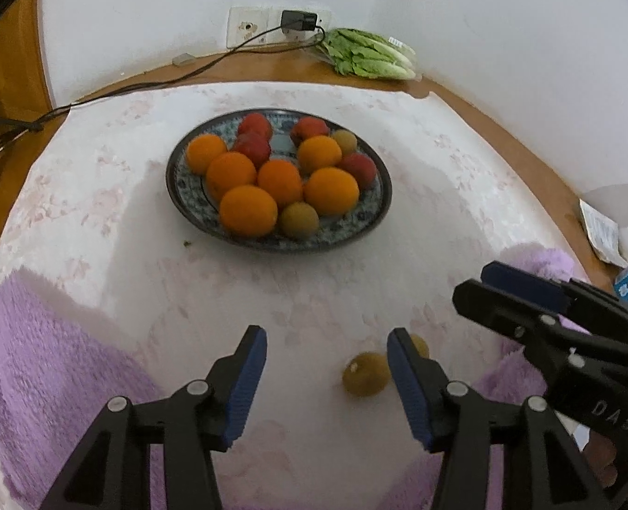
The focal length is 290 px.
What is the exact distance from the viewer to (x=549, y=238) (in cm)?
26.5

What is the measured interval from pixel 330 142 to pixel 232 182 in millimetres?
86

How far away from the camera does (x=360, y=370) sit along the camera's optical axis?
13.1cm

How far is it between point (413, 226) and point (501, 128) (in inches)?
20.45

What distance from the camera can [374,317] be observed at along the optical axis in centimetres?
17.1

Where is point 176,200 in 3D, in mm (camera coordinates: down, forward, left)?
(-35, 166, 88)

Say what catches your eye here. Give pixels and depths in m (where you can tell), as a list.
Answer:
- patterned plate [379,217]: 0.193 m
- plugged-in cable [160,82]
- purple fluffy towel [44,361]

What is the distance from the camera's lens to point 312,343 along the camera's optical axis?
0.154 metres

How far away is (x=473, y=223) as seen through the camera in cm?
24.9

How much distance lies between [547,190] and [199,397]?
58.4 cm

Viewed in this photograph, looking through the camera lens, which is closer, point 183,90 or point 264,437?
point 264,437

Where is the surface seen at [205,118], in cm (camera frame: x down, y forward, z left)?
(-14.7, 26.5, 11.8)

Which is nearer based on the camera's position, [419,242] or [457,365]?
[457,365]

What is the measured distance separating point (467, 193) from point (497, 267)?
16.7 cm

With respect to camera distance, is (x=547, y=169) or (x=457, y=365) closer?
(x=457, y=365)

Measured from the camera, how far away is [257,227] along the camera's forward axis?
0.525 ft

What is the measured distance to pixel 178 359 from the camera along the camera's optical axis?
131mm

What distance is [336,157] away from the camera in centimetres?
20.9
